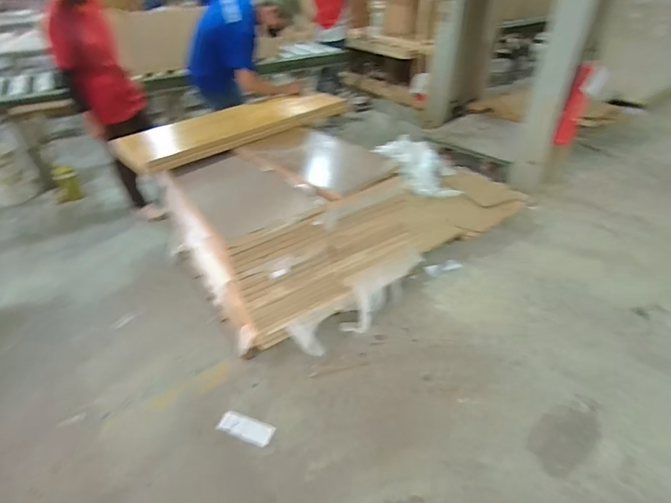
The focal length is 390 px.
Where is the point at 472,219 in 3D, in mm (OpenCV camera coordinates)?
(834, -197, 2403)

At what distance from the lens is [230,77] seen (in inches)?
92.40

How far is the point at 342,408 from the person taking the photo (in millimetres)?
1559

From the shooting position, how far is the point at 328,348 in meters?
1.80

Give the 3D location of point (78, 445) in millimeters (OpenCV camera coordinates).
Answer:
(-936, 706, 1432)

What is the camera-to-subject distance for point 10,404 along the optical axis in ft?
4.94

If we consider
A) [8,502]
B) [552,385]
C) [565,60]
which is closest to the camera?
[8,502]

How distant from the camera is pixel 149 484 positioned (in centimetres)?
134.1

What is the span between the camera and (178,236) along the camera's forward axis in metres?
2.15

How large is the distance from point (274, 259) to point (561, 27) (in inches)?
78.90

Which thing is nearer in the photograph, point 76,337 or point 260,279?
point 260,279

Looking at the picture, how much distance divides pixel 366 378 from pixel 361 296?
1.167 ft

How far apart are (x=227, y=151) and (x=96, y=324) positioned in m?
1.00

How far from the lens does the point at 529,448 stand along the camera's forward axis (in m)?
1.39

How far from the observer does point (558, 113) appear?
7.810ft

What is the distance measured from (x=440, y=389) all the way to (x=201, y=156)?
1518 mm

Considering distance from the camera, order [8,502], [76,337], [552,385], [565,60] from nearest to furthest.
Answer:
[8,502]
[552,385]
[76,337]
[565,60]

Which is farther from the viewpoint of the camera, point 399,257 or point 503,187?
point 503,187

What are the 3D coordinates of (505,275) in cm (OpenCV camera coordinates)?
(89.9, 12.6, 209.2)

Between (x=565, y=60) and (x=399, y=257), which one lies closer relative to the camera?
(x=399, y=257)

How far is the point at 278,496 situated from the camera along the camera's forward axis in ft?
4.28

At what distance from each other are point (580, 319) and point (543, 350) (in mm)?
251

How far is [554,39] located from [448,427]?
212.1 cm
